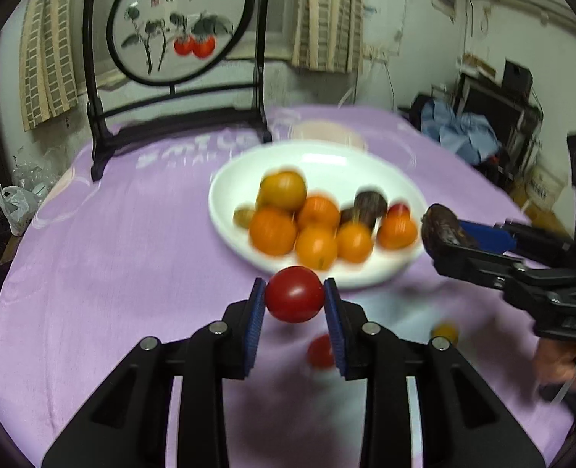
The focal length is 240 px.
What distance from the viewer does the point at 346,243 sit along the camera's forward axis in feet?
0.649

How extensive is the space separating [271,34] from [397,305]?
3.747 ft

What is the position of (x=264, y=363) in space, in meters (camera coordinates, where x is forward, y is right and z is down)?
(0.153, -0.017, 0.095)

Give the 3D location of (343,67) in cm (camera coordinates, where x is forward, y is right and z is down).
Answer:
(80.8, 23.6, -71.6)

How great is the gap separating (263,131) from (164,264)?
1.005ft

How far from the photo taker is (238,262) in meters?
0.218

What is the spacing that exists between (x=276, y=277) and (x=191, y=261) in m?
0.133

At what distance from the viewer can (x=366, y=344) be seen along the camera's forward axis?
0.231 ft

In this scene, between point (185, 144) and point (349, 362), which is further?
point (185, 144)

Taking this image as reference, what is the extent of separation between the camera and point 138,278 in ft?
0.624

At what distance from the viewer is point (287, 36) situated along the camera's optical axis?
798 millimetres

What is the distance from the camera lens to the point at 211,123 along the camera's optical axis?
40.5cm

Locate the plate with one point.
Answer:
(233,226)

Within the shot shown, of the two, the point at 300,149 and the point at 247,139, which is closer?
the point at 300,149

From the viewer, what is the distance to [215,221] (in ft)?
0.673

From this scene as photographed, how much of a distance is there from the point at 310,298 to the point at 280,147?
0.902 feet

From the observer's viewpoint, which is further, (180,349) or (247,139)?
(247,139)

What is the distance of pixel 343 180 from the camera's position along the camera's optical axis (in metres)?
0.325
